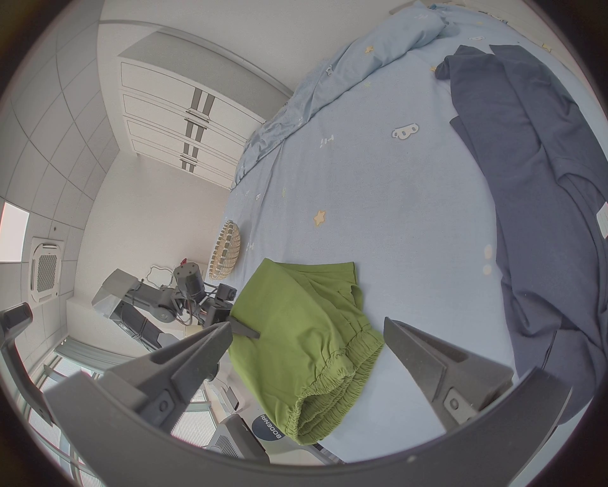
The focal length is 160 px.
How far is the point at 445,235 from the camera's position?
0.16m

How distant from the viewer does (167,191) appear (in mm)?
2127

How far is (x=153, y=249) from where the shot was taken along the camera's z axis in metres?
2.44

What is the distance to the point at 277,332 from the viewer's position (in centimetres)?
25.9

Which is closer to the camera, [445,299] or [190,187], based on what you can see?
[445,299]

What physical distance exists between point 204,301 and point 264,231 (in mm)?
292

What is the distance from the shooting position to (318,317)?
8.60 inches

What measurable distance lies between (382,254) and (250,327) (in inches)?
10.44

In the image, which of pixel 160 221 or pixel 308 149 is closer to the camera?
pixel 308 149

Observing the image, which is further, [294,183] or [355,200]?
[294,183]

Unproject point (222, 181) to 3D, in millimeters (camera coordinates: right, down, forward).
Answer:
(-1224, -946, 2229)

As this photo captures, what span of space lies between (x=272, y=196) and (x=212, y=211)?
259.2 centimetres

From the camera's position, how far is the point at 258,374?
237mm

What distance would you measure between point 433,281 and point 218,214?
312.8 cm

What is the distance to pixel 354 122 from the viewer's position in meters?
0.34

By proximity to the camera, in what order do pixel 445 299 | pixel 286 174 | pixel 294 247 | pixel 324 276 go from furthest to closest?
pixel 286 174
pixel 294 247
pixel 324 276
pixel 445 299

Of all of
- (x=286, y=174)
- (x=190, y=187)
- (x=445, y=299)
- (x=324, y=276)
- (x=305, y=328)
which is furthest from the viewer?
(x=190, y=187)

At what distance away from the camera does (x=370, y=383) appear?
0.545 ft

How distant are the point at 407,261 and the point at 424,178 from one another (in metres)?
0.12

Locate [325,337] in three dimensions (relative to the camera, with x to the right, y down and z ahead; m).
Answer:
(0.029, 0.127, 0.205)

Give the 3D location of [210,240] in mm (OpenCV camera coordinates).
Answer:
(-1779, -71, 2901)

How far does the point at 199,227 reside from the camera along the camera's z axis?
2690 mm

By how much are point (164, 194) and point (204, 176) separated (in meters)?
0.82
